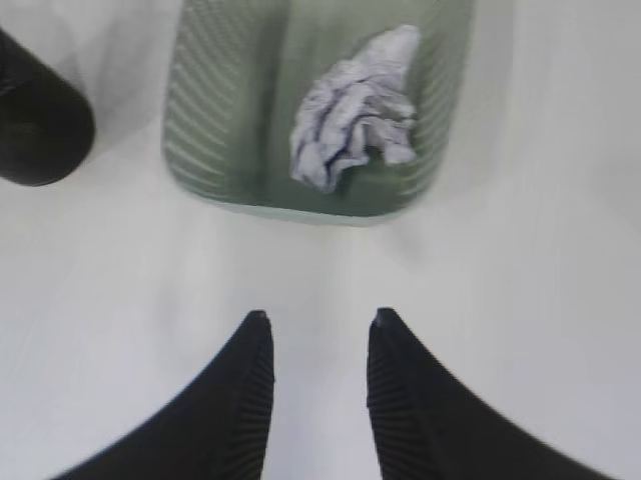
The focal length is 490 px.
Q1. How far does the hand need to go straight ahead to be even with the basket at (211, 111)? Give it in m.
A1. 0.208m

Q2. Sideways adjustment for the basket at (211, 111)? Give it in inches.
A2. left 2.4in

